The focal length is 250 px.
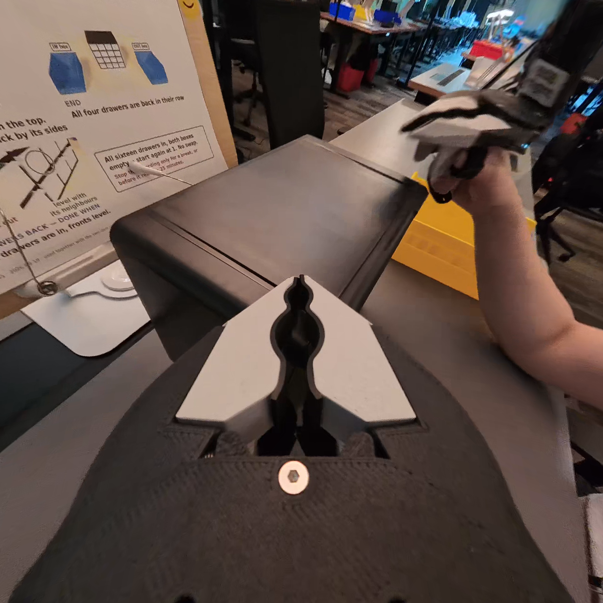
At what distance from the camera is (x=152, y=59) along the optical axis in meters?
0.235

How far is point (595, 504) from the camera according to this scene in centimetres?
38.0

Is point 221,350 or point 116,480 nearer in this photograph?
point 116,480

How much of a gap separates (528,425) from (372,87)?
219.63 inches

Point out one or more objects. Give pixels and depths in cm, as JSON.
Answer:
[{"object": "black cabinet", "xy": [277, 202], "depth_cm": 20.7}, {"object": "yellow bin", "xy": [437, 248], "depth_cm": 47.0}, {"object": "grey desk", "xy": [424, 333], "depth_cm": 43.3}, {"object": "white poster", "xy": [98, 98], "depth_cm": 21.1}]

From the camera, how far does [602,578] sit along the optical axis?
12.31 inches

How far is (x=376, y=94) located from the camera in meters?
4.104

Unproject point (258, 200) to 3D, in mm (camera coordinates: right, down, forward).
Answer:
(-35, -82, 204)

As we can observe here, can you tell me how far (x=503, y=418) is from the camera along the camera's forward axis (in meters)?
0.365

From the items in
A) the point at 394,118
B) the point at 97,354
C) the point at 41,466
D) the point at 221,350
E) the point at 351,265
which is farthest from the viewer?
the point at 394,118

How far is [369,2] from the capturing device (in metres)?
3.312

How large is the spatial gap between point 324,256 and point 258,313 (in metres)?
0.090

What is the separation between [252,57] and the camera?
87.35 inches

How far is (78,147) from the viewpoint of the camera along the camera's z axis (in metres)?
0.209

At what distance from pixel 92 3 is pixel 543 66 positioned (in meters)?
0.405

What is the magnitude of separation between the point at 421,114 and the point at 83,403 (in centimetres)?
46.5

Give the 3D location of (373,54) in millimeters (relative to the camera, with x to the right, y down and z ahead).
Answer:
(1156, -3958, 4059)

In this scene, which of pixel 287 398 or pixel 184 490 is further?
pixel 287 398
